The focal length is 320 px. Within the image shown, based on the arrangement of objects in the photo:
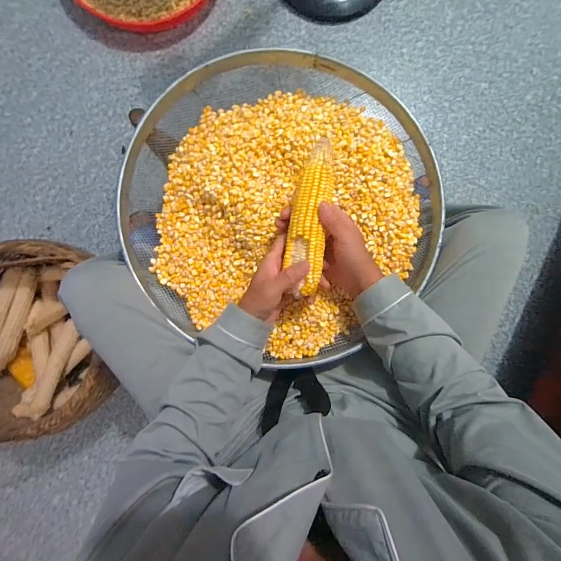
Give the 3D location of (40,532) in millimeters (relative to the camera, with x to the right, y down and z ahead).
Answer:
(-643, 676, 861)

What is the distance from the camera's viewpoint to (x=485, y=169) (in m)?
0.917

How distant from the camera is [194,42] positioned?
913 mm

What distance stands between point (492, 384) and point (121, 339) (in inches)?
18.92

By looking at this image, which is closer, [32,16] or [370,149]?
[370,149]

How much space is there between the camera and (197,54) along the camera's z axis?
918 millimetres

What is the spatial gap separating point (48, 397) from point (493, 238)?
0.874 meters

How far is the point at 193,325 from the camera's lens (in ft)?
1.712

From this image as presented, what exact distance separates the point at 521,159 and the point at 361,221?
2.405ft

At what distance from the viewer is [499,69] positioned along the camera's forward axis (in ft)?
2.980

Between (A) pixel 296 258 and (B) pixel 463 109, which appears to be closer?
(A) pixel 296 258

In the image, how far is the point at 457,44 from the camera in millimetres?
911

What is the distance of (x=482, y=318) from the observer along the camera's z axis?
46.0 cm

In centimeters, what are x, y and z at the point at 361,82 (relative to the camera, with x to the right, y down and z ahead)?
(13.4, -33.0, 53.3)

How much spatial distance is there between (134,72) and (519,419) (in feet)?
3.761

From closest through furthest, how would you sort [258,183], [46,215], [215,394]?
[215,394] → [258,183] → [46,215]

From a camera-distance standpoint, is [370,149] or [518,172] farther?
[518,172]

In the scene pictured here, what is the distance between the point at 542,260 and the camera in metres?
0.919

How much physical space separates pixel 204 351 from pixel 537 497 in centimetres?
36.7

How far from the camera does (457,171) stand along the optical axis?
915mm

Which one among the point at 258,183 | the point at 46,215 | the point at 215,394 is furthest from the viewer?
the point at 46,215

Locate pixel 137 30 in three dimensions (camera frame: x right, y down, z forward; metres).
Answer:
(-0.399, -0.699, 0.895)

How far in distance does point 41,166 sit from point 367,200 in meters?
0.916
